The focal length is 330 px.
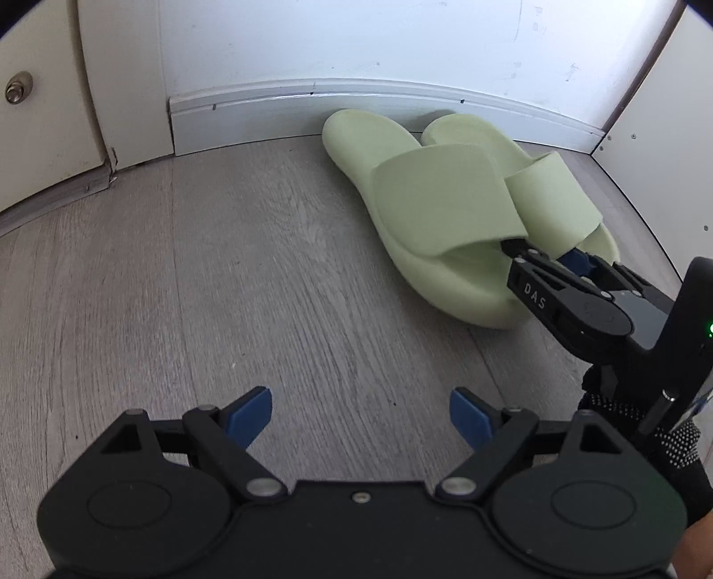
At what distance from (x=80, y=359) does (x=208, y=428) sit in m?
0.187

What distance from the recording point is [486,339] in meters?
0.246

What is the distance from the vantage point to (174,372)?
0.190 meters

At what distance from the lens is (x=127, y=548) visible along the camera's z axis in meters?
0.036

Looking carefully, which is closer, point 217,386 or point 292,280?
point 217,386

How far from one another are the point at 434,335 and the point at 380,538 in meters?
0.200

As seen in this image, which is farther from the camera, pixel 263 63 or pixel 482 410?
pixel 263 63

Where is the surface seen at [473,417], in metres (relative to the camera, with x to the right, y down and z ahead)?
(0.040, 0.037, 0.110)

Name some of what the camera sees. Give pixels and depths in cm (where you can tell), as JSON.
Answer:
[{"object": "grey wood-look floor", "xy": [187, 276], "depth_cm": 22.4}, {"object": "dark speckled glove", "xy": [660, 432]}, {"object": "cream cabinet door", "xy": [40, 112]}]

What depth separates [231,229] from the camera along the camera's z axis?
252 mm

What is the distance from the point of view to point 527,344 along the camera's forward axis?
0.827 feet

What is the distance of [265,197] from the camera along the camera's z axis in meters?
0.275

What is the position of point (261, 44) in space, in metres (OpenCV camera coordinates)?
(-0.086, -0.233, 0.205)

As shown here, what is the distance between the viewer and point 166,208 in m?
0.249

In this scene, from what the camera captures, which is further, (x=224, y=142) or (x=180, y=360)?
(x=224, y=142)

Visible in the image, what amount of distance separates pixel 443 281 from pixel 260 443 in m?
0.155

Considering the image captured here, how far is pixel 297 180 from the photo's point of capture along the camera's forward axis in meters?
0.292

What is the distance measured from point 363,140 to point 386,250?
0.110 meters
